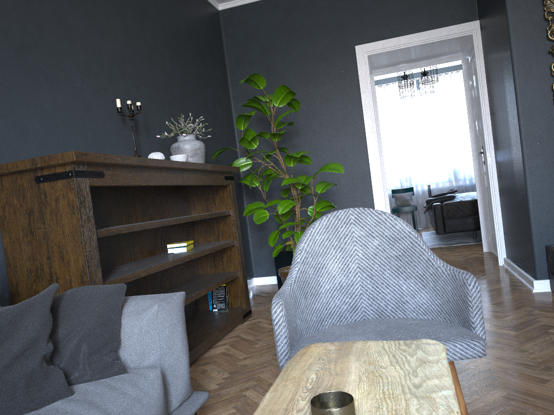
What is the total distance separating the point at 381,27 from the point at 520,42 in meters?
1.62

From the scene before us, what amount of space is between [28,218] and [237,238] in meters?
1.80

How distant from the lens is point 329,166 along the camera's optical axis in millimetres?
3610

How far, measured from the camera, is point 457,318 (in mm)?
1540

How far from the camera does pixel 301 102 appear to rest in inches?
193

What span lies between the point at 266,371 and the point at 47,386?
1383 millimetres

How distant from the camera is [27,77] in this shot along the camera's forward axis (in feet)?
7.66

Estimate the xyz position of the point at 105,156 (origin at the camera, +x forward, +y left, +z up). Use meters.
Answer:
(2.08, 0.74, 0.26)

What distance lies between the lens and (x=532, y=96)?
3331 millimetres

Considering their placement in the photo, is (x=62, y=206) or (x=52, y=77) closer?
(x=62, y=206)

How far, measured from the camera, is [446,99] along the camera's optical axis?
28.7ft

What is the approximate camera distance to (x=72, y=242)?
1.96m

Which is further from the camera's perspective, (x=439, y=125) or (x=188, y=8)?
(x=439, y=125)

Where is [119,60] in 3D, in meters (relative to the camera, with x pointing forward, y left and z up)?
(3.13, 1.03, 1.01)

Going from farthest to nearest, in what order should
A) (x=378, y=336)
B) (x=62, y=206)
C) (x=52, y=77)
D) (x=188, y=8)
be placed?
1. (x=188, y=8)
2. (x=52, y=77)
3. (x=62, y=206)
4. (x=378, y=336)

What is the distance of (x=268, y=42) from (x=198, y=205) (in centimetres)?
215

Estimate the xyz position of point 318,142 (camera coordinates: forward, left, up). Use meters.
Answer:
(4.89, -0.42, 0.74)

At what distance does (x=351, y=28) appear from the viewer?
473 cm

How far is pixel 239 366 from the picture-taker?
8.58 ft

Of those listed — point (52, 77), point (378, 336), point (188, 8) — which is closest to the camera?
point (378, 336)

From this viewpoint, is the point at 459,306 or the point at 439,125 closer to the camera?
the point at 459,306

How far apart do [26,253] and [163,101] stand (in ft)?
6.31

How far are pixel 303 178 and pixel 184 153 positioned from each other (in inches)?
42.3
